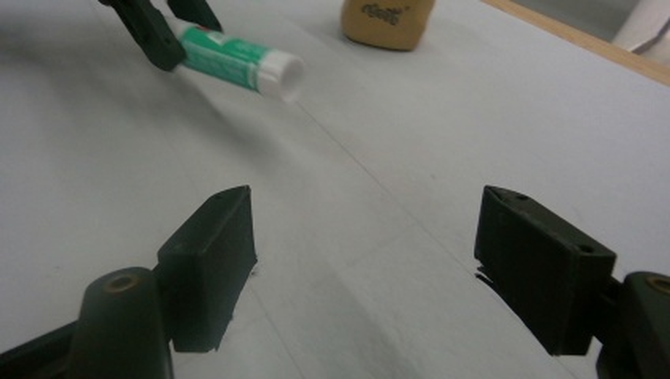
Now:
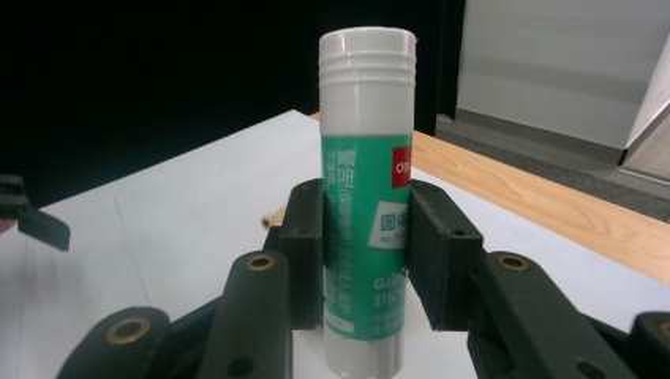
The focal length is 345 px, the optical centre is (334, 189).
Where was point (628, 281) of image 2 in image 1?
[577, 53]
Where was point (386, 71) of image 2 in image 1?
out of view
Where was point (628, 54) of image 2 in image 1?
out of view
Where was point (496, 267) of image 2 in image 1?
on the gripper
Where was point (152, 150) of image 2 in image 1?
out of view
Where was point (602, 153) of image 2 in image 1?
hidden
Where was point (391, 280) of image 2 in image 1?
moved
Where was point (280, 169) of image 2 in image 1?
out of view
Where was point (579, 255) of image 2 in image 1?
[550, 38]
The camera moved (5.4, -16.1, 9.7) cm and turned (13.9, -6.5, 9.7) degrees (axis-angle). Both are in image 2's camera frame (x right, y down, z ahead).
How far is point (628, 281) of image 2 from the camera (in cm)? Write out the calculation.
Match in image 1: (577, 53)
Lens distortion: small
With the camera's turn undone = (577, 53) rotated by (-13.9, 6.5, -9.7) degrees = (597, 94)
Disparity in y = 94 − 281 = -187 px
Pixels from centre = 94 − 189 = -95 px
Depth = (focal length × move down − pixels from centre × move ahead) / disparity = (345 × (-16.1) − (-95) × 9.7) / (-187) = (-5554.5 − (-921.5)) / (-187) = -4633 / (-187) = 24.8 cm
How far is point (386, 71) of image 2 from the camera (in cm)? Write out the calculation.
Match in image 1: out of view, so can't triangulate
Depth ≈ 8.4 cm
